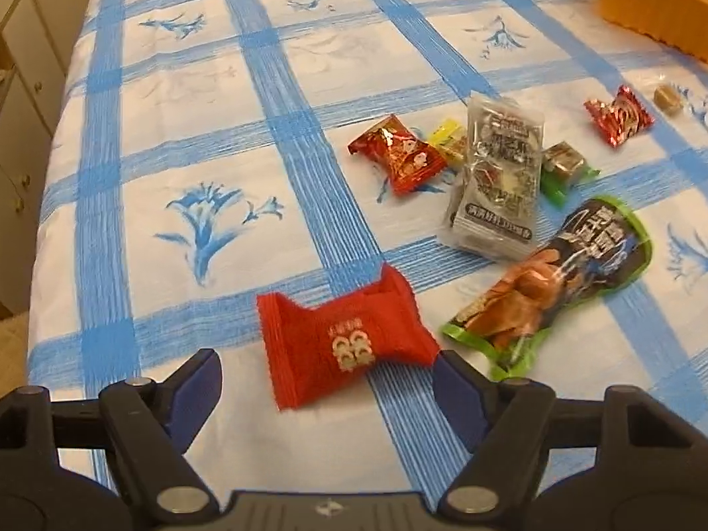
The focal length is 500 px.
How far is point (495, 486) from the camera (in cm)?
6.2
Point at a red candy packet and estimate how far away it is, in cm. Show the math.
Location: (342, 342)
Endpoints: (267, 353), (418, 317)
Apparent size = sqrt((418 - 267)^2 + (353 - 317)^2) = 155 px
True size ≈ 6.0 cm
Distance = focal length * true size / apparent size = 500 * 6.0 / 155 = 19.4 cm
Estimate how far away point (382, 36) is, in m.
0.34
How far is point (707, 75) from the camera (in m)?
0.32
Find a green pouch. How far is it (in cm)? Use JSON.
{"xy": [560, 289], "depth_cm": 18.4}
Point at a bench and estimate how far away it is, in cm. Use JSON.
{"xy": [209, 97], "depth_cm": 30.7}
